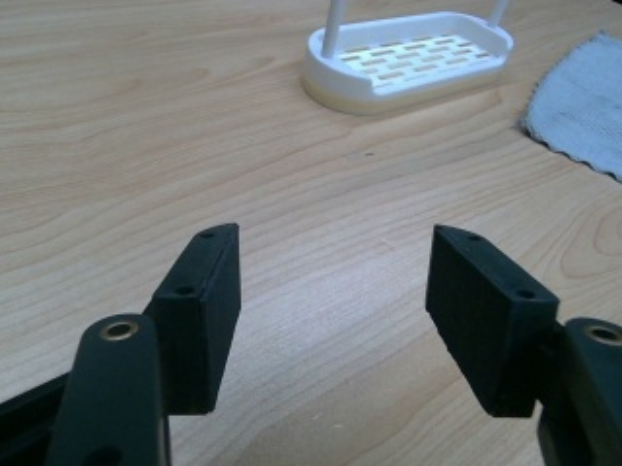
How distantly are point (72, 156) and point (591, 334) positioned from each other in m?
0.216

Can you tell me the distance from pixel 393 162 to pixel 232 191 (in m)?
0.092

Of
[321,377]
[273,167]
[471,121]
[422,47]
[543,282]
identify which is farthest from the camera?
[422,47]

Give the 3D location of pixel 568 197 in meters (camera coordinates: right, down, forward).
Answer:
(0.142, -0.020, 0.237)

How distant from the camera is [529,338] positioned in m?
0.072

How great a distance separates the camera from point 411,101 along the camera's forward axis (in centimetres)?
27.5

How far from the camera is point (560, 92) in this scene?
0.321m

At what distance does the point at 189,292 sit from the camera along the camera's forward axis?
7.4cm

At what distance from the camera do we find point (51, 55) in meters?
0.257

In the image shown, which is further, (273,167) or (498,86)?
(498,86)

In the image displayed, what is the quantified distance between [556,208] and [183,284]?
219 mm

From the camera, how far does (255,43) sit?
30.6 cm

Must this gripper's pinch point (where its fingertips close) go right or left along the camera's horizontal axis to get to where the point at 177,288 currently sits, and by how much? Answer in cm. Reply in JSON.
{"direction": "left", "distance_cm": 2.9}

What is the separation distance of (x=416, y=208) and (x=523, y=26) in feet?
1.007

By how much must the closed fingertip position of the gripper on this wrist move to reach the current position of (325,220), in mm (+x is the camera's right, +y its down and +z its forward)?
(1, -13, 84)

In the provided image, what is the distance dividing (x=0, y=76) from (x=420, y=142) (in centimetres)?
24.7

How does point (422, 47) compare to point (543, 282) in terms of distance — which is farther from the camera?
point (422, 47)

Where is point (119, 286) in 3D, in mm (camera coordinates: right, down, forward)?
(-74, 20, 159)

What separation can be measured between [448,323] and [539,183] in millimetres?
185

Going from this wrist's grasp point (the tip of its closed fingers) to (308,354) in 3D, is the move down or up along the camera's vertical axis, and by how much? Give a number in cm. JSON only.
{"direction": "down", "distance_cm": 3.6}

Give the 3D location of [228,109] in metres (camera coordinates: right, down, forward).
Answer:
(-0.049, -0.072, 0.245)

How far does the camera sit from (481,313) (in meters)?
0.080

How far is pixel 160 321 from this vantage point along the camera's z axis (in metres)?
0.071

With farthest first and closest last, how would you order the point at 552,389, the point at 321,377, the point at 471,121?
the point at 471,121, the point at 321,377, the point at 552,389

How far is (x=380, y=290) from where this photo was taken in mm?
176

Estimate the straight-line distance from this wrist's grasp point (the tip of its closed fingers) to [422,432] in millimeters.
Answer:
72

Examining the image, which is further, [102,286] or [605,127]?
[605,127]
